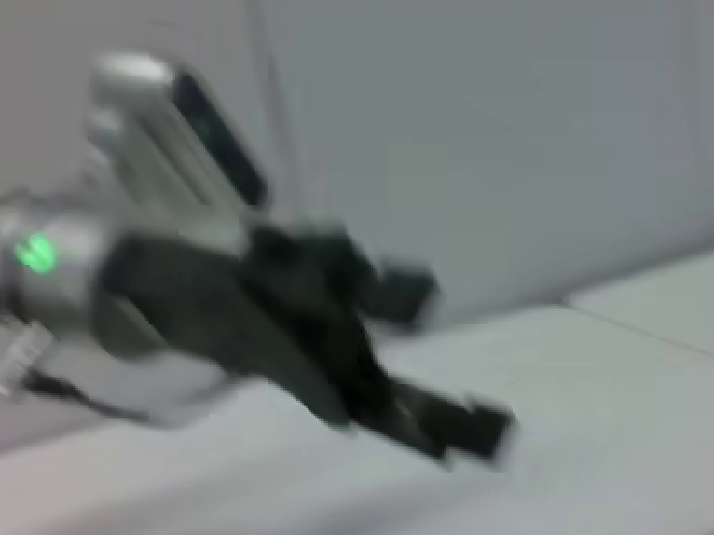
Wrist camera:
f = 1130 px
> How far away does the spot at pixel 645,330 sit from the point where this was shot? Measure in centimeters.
Looks like 83.3 centimeters.
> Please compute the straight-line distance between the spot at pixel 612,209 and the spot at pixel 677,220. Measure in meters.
About 0.077 meters.
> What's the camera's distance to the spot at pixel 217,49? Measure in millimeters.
Depth: 867 millimeters.
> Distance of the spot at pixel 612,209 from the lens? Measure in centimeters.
That's 103.2 centimeters.
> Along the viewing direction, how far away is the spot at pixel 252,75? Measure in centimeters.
That's 88.1 centimeters.
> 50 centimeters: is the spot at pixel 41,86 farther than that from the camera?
Yes.
